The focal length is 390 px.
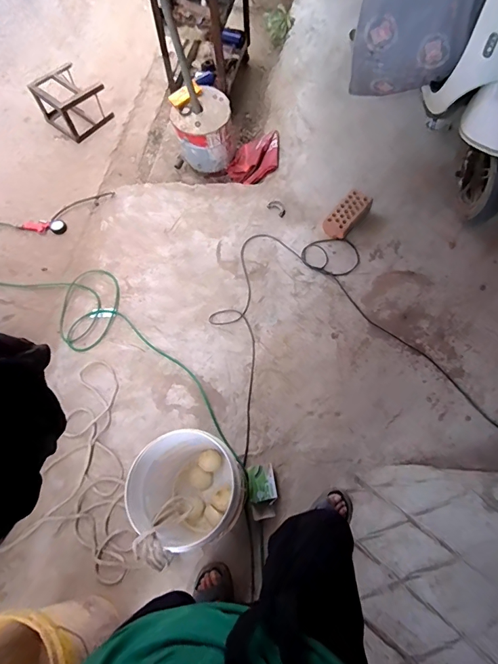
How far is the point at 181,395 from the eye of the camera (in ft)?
5.066

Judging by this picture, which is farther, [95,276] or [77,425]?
[95,276]

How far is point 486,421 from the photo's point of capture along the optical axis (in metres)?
1.324

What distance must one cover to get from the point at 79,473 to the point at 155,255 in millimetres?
974

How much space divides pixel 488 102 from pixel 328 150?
2.356 feet

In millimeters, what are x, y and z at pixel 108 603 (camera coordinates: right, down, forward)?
(-436, 854, 1295)

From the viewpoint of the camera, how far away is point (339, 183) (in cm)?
177.3

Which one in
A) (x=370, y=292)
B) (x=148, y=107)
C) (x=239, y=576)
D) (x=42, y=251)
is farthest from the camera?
(x=148, y=107)

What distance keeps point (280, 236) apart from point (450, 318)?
79.2cm

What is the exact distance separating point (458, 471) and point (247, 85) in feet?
8.224

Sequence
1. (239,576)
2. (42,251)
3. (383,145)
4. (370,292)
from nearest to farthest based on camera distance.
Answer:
1. (239,576)
2. (370,292)
3. (383,145)
4. (42,251)

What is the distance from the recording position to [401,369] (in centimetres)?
143.0

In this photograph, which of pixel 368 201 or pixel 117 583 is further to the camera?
pixel 368 201

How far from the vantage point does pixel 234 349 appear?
5.142 feet

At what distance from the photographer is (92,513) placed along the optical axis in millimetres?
1445

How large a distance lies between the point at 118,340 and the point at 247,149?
124.2cm

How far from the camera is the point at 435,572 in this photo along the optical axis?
1.181m

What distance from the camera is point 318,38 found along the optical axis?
7.223ft

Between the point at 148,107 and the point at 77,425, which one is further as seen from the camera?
the point at 148,107

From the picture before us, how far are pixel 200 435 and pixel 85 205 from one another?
1.540m

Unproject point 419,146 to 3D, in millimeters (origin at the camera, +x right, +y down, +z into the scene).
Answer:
(825, -898, 1794)

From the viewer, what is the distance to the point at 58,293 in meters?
1.926

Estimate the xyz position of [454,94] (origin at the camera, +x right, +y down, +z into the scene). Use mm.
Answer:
(800, -923, 1428)
